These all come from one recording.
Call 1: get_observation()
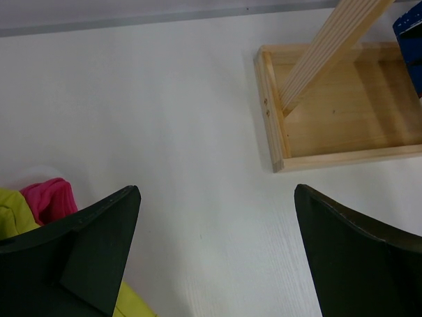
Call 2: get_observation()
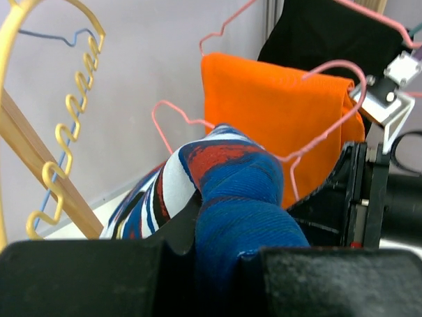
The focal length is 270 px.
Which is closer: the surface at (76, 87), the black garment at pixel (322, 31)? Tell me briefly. Should be the black garment at pixel (322, 31).
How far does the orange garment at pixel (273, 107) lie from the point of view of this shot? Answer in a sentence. The orange garment at pixel (273, 107) sits about 397 millimetres away.
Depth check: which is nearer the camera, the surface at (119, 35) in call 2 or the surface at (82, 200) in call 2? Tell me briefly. Looks like the surface at (82, 200) in call 2.
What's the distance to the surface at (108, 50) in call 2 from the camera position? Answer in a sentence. It's roughly 528 millimetres from the lens.
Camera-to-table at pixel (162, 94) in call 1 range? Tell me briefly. Close to 509 millimetres.
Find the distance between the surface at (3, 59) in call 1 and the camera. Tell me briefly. Roughly 488 millimetres from the viewpoint.
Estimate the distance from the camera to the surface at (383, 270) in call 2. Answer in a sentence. It's 31 millimetres away.
